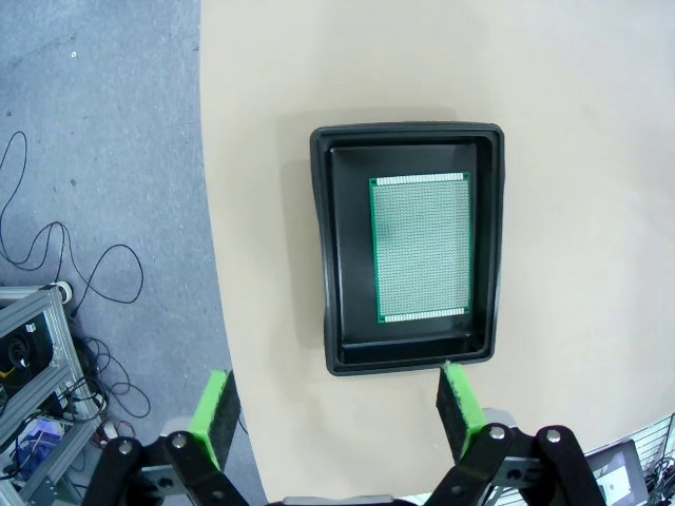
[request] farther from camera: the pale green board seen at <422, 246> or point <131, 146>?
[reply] point <131, 146>
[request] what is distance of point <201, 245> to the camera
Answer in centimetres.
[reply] 117.1 centimetres
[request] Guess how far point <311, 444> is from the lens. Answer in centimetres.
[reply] 34.7 centimetres
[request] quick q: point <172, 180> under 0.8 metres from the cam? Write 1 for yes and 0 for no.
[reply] 0
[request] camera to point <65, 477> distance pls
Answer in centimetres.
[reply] 122.9 centimetres
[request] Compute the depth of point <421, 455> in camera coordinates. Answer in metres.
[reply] 0.356 metres
